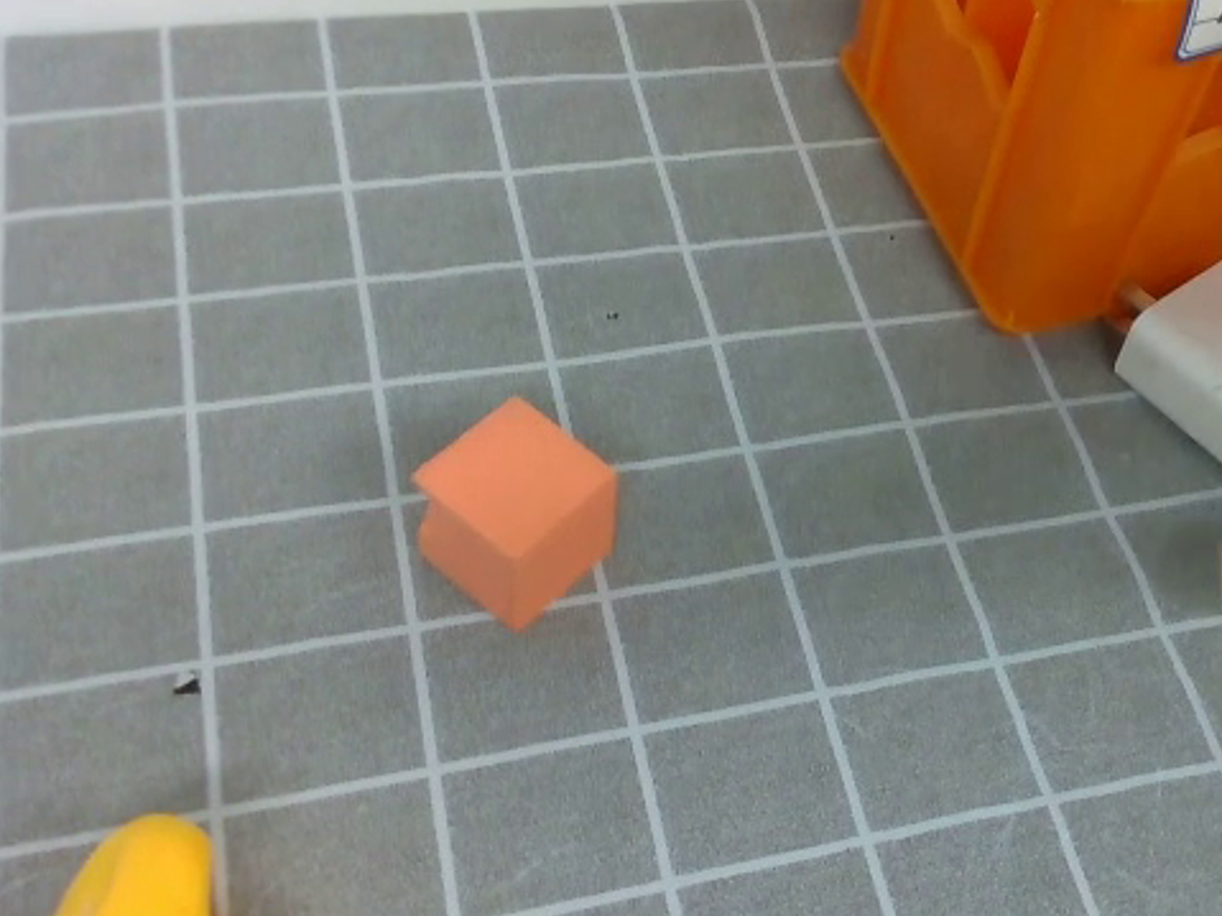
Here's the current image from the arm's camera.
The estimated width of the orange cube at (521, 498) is 50 mm.
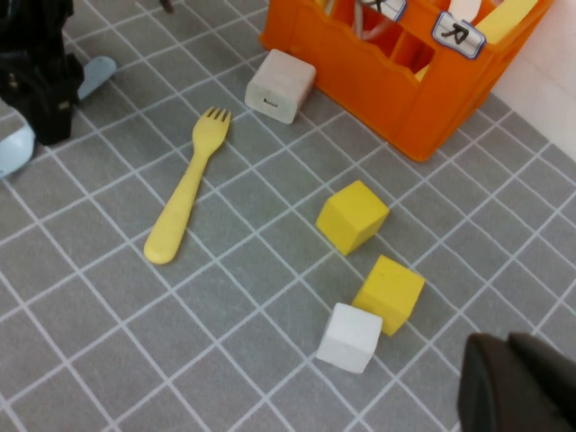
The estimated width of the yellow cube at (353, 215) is 48 mm.
